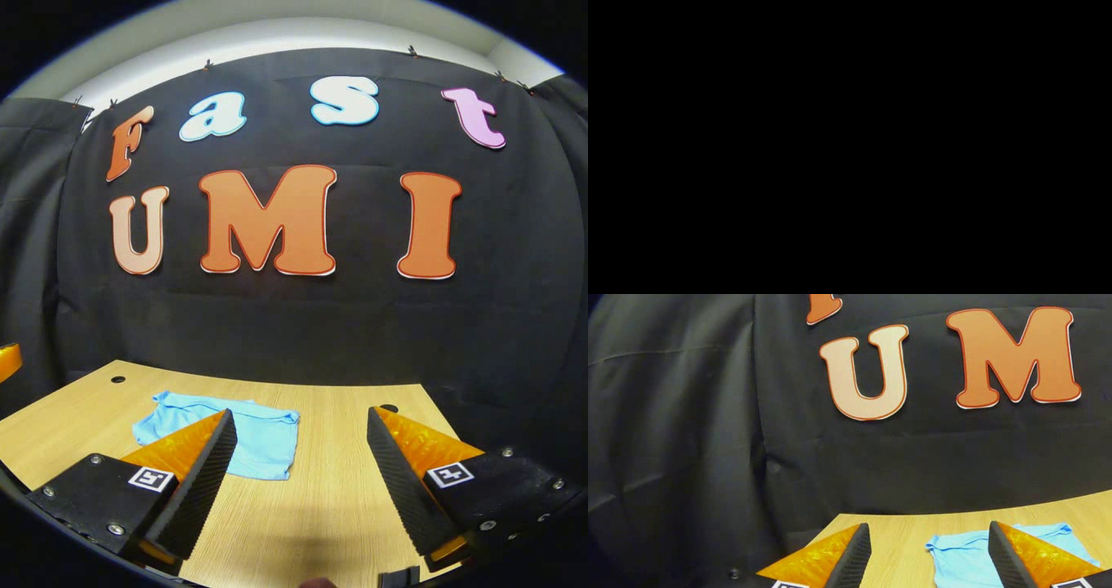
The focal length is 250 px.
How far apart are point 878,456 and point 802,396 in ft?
1.23

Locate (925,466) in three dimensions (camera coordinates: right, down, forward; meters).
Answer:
(0.240, 0.097, 0.751)

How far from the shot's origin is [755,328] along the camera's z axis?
84.7 cm

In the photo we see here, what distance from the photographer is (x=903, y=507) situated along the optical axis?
817 millimetres

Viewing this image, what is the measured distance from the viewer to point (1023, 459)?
59.2 centimetres

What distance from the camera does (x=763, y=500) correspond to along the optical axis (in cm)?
85.9

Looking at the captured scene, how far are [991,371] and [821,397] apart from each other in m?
0.58

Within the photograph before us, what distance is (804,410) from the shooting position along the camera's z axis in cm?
89.8

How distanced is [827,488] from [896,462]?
1.002 ft

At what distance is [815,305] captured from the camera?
79.9 cm

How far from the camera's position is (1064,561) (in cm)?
6.6

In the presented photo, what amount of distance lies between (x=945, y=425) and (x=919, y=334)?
32.7 cm

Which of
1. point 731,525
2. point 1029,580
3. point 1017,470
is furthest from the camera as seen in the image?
point 731,525

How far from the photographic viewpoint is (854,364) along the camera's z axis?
0.77m

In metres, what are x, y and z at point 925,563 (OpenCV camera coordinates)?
(0.165, 0.357, 0.525)

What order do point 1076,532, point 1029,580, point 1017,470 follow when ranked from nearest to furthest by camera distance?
1. point 1029,580
2. point 1076,532
3. point 1017,470

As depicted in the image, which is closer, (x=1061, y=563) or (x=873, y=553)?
(x=1061, y=563)

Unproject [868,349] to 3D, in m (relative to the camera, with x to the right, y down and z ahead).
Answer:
(0.044, -0.332, 0.737)

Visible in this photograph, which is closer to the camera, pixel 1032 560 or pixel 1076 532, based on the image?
pixel 1032 560

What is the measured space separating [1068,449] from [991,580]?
49.1 centimetres

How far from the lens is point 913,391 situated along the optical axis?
2.286 feet

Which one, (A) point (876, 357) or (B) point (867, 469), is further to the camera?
(B) point (867, 469)

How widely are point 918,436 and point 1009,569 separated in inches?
26.39
